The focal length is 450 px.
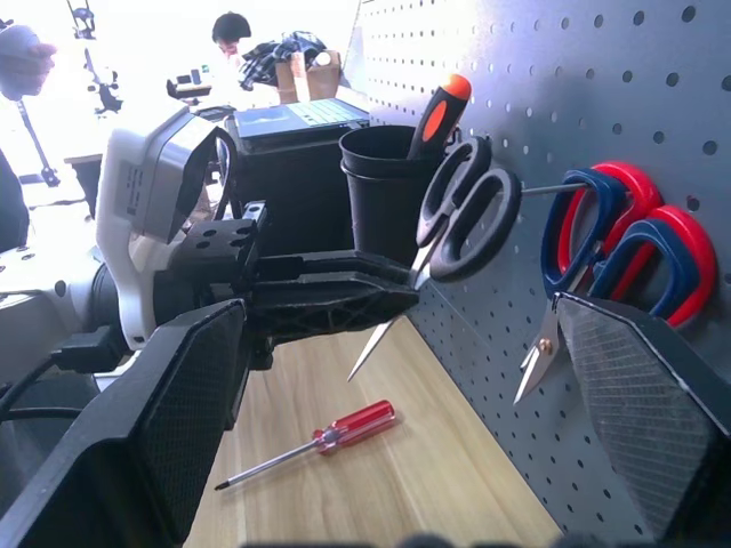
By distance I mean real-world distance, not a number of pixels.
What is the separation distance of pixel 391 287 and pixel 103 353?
0.120m

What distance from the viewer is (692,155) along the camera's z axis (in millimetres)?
184

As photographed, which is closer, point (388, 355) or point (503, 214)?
point (503, 214)

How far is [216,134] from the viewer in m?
0.176

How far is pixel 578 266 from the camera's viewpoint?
231mm

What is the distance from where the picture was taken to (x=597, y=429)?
0.089 metres

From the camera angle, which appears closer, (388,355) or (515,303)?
(515,303)

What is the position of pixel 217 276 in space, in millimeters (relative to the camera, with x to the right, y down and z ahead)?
(-57, 1, 180)

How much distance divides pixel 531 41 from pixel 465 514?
34.5 cm

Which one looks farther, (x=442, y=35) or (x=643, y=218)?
(x=442, y=35)

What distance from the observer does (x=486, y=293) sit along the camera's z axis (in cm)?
38.6

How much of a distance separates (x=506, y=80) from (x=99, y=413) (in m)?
0.309

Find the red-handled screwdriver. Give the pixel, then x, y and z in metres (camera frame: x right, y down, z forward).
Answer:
(332, 440), at (-0.024, 0.157, 0.424)

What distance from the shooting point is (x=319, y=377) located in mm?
525

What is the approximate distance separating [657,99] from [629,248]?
0.066 m

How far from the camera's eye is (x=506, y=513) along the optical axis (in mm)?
355

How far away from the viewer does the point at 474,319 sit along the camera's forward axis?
41.9 centimetres

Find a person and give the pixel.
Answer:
(232, 29)

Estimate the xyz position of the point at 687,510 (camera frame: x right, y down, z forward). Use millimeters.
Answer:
(48, 35, 65)
